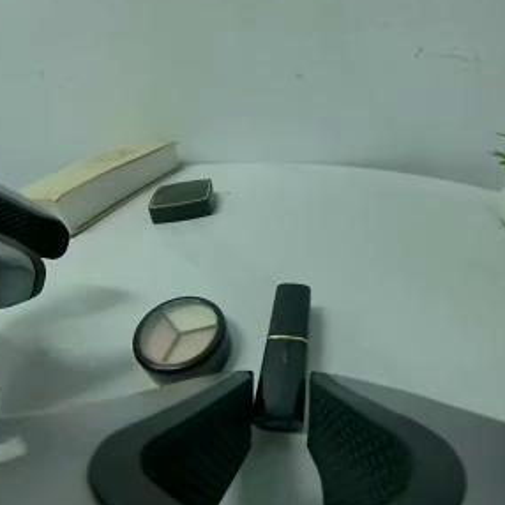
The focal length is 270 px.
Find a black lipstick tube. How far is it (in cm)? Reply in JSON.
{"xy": [278, 407], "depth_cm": 10.7}
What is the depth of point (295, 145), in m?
0.380
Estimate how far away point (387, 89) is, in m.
0.313
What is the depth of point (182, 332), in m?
0.130
